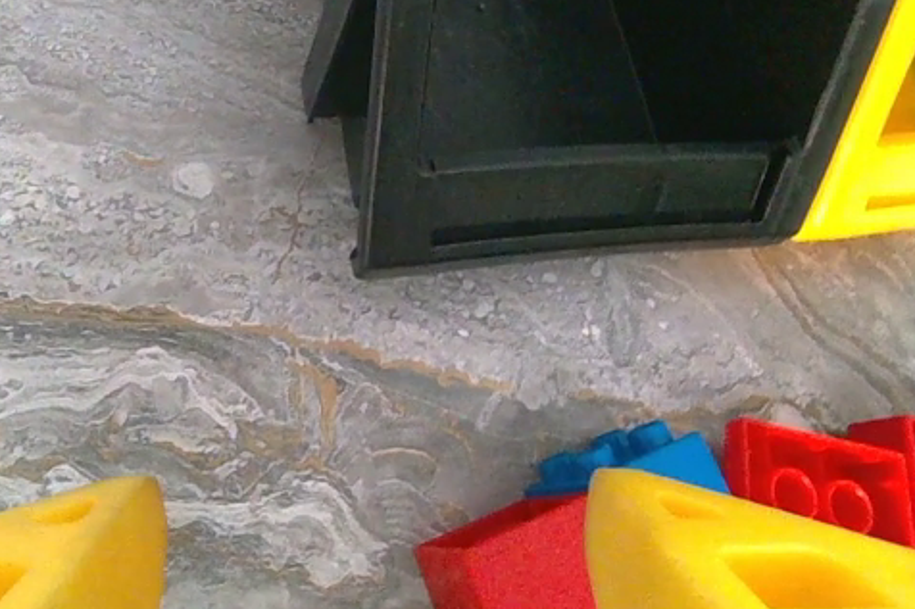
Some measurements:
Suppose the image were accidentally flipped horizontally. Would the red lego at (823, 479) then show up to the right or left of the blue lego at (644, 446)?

left

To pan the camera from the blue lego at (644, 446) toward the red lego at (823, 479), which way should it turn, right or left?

right

